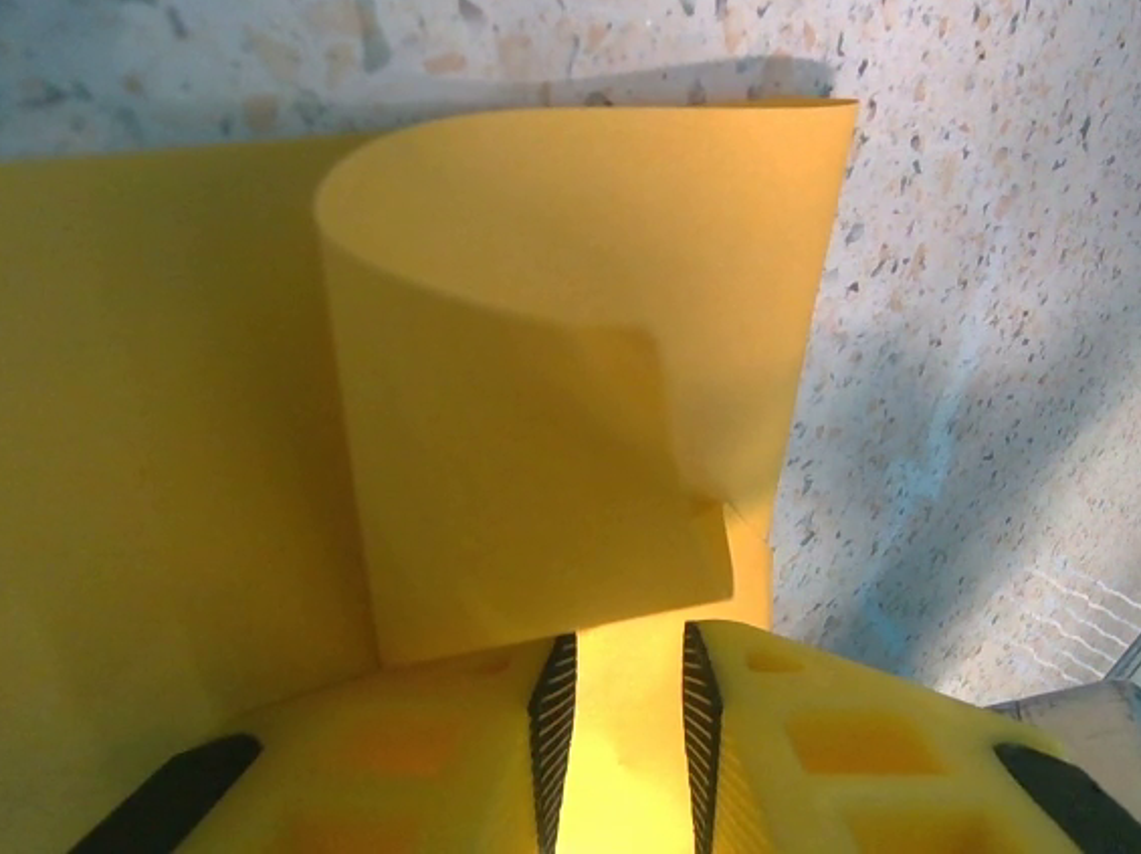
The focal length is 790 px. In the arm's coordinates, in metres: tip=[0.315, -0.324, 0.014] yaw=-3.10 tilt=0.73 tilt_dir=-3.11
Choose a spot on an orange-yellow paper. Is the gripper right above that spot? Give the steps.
Orange-yellow paper: at (574, 289)
Spot straight below the gripper: (611, 647)
Error right in the image ≈ -0.004 m
Error up in the image ≈ 0.047 m
Image right, in the arm's axes = (cos(yaw), sin(yaw)) = (cos(-3.10), sin(-3.10)) = (-0.999, -0.042)
Image up, in the arm's axes = (-sin(yaw), cos(yaw)) = (0.042, -0.999)
Move = error right × image right + error up × image up = -0.004 × (-0.999, -0.042) + 0.047 × (0.042, -0.999) = (0.006, -0.047) m
Target = tip + move = (0.315, -0.324) + (0.006, -0.047) = (0.321, -0.371) m
Length of the move = √(0.006² + (-0.047)²) = 0.047 m
Lined up (within 0.02 m)? 0.047 ≥ 0.02, so no
